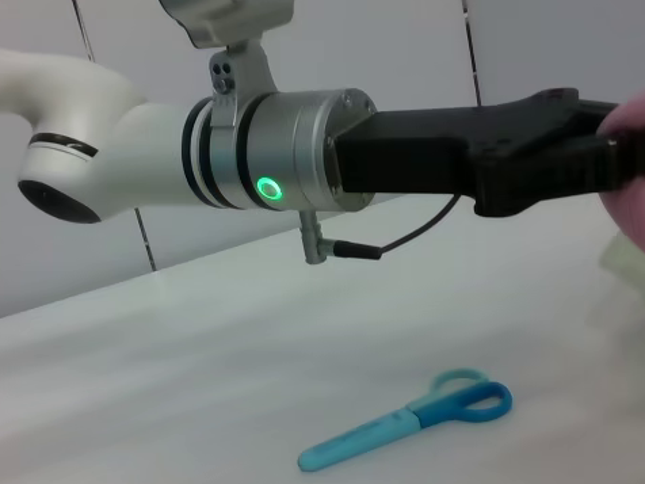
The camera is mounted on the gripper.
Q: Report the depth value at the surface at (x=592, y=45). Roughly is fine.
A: 0.73m
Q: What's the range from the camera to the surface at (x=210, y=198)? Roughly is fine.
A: 0.44m
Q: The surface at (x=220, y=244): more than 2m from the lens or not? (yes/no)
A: no
